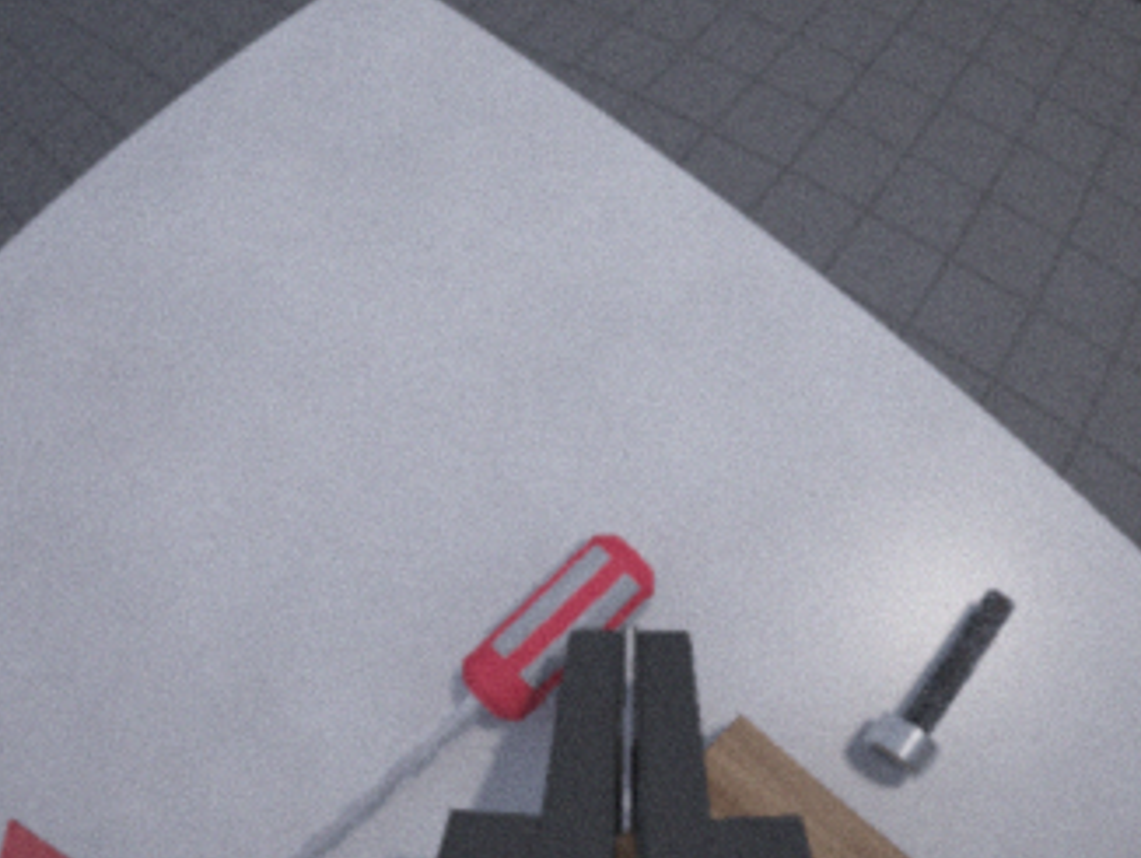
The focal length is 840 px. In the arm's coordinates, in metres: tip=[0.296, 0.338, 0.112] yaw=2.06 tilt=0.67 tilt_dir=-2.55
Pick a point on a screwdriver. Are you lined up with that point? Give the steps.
Screwdriver: pixel (498, 681)
Where the gripper would land if it went straight down: (639, 684)
Offset right in the image ≈ -0.026 m
Offset up in the image ≈ -0.001 m
Image right, in the arm's axes = (cos(yaw), sin(yaw)) = (cos(2.06), sin(2.06)) = (-0.470, 0.883)
Image up, in the arm's axes = (-sin(yaw), cos(yaw)) = (-0.883, -0.470)
Move = offset right × image right + offset up × image up = -0.026 × (-0.470, 0.883) + (-0.001) × (-0.883, -0.470) = (0.013, -0.022) m
Target = tip + move = (0.296, 0.338) + (0.013, -0.022) = (0.309, 0.316) m
Length of the move = √(0.013² + (-0.022)²) = 0.026 m
Lined up (within 0.02 m)? 0.026 ≥ 0.02, so no
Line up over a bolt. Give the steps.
Bolt: pixel (939, 691)
Where the gripper would land if it went straight down: (639, 684)
Offset right in the image ≈ 0.062 m
Offset up in the image ≈ -0.005 m
Image right, in the arm's axes = (cos(yaw), sin(yaw)) = (cos(2.06), sin(2.06)) = (-0.470, 0.883)
Image up, in the arm's axes = (-sin(yaw), cos(yaw)) = (-0.883, -0.470)
Move = offset right × image right + offset up × image up = 0.062 × (-0.470, 0.883) + (-0.005) × (-0.883, -0.470) = (-0.025, 0.057) m
Target = tip + move = (0.296, 0.338) + (-0.025, 0.057) = (0.271, 0.395) m
Length of the move = √((-0.025)² + 0.057²) = 0.062 m
Lined up to begin with (within 0.02 m)? 0.062 ≥ 0.02, so no
